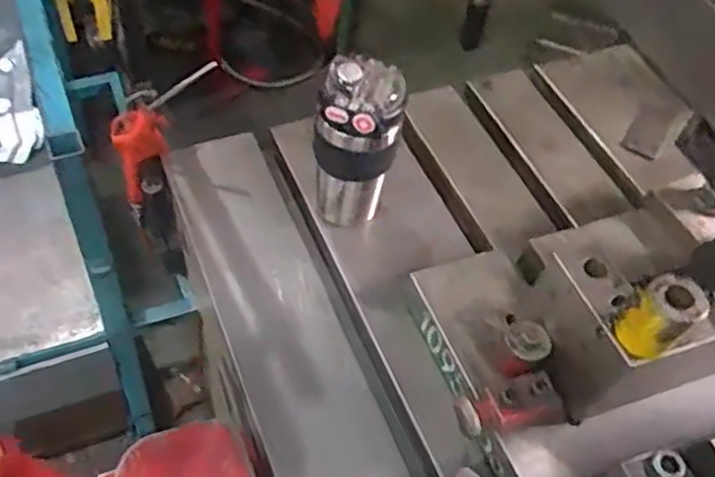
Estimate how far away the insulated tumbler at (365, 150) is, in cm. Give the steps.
Opposite edges: (368, 56), (340, 227)
Real span ≈ 17.8 cm
Span in the image = √((368 − 340)² + (227 − 56)²) = 173 px
Focal length ≈ 680 px
Depth = focal length × real span / span in the image = 680 × 17.8 / 173 = 70.0 cm
